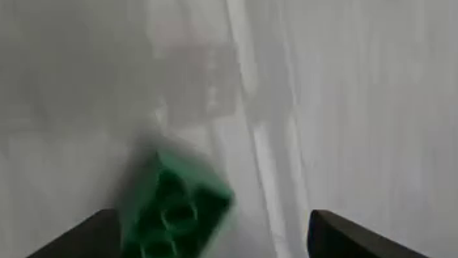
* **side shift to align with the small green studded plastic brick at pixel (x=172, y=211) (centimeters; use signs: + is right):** -1.2
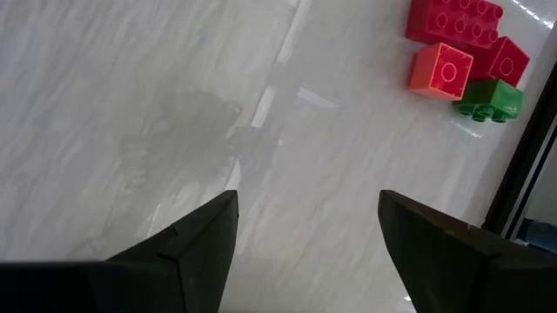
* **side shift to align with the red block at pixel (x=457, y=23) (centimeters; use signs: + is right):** +11.7
